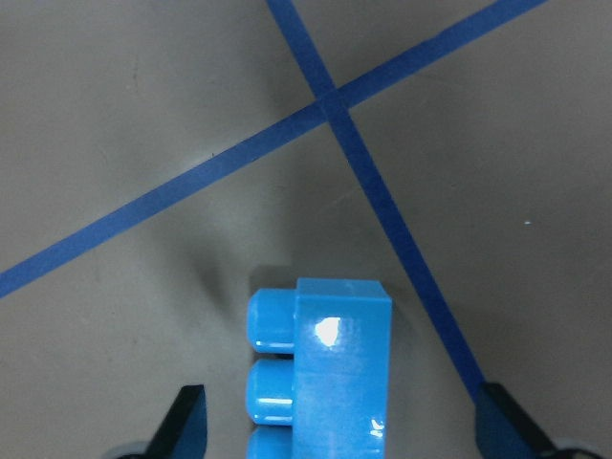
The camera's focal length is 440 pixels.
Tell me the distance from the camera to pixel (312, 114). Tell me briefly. Depth: 195 mm.
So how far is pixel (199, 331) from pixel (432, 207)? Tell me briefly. Roughly 122 mm.
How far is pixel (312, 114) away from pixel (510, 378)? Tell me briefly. Roughly 155 mm in a straight line.
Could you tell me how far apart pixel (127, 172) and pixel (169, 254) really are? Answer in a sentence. I get 41 mm.
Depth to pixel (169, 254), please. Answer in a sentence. It's 202 mm away.
